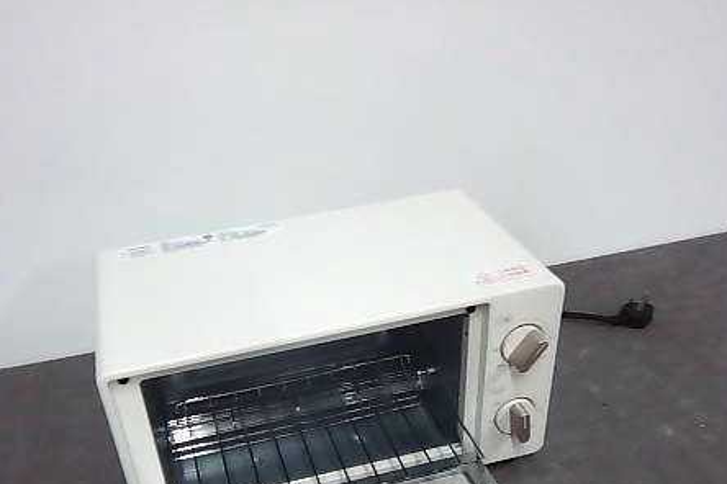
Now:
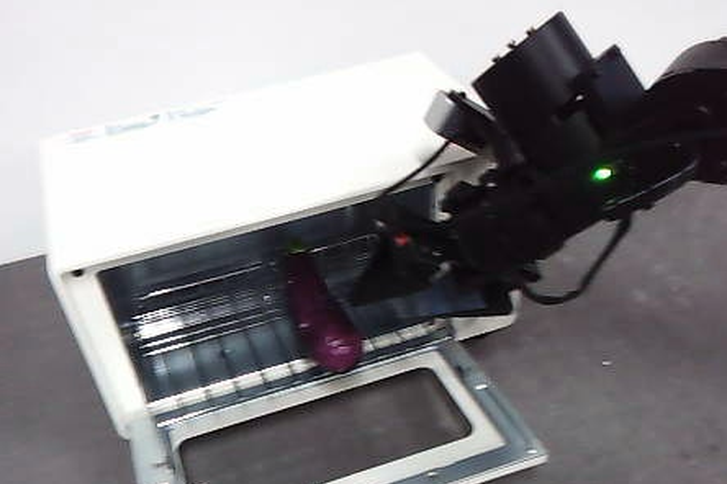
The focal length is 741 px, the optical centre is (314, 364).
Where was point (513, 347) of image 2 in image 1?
[539, 475]
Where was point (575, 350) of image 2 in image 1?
[602, 482]
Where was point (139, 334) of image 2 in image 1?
[173, 438]
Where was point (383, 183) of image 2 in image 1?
[419, 311]
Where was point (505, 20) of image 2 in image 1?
[536, 162]
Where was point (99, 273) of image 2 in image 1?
[142, 382]
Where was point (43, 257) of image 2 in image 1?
[91, 357]
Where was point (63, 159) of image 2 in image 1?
[117, 272]
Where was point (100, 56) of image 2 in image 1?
[158, 178]
